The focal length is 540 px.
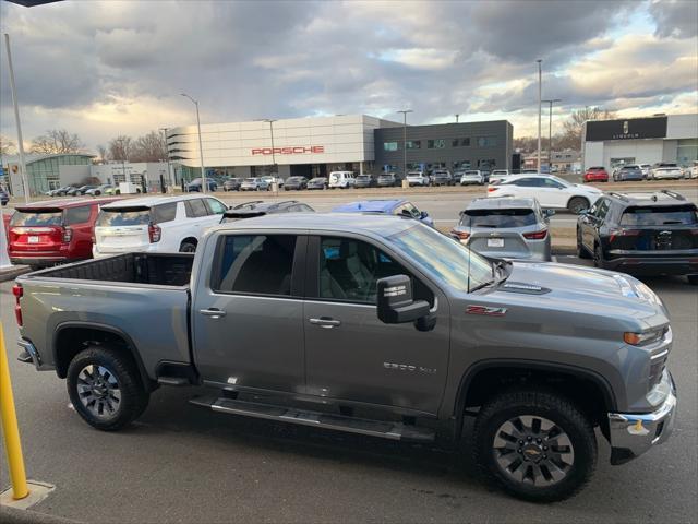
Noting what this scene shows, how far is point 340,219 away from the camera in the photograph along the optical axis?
13.7 ft

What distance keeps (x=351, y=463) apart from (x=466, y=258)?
1793mm

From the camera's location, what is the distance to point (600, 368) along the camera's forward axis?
10.4 ft

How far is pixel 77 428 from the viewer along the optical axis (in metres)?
4.73

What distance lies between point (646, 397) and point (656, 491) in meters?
0.79

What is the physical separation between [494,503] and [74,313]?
11.6 feet

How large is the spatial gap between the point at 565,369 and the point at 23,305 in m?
4.43

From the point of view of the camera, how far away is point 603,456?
3.95 meters

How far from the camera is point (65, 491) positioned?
146 inches

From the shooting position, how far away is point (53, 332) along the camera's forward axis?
462 cm

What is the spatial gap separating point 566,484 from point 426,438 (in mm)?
891

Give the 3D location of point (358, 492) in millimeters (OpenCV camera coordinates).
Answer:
(62, 1533, 3600)

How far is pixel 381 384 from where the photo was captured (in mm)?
3635

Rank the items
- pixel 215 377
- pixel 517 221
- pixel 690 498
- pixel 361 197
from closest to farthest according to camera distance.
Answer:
pixel 690 498 < pixel 215 377 < pixel 517 221 < pixel 361 197

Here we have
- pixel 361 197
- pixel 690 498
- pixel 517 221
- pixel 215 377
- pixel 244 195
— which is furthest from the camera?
pixel 244 195

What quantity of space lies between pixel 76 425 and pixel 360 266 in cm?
303

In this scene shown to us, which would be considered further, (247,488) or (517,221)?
(517,221)

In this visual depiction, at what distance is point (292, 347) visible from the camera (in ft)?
12.6

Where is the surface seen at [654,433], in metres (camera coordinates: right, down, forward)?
(1.80, 1.01, 3.20)

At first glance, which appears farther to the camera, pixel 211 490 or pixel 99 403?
pixel 99 403

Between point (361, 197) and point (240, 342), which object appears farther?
point (361, 197)

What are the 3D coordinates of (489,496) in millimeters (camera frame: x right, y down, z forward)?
(919, 1534, 3553)

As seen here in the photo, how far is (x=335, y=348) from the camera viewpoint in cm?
372
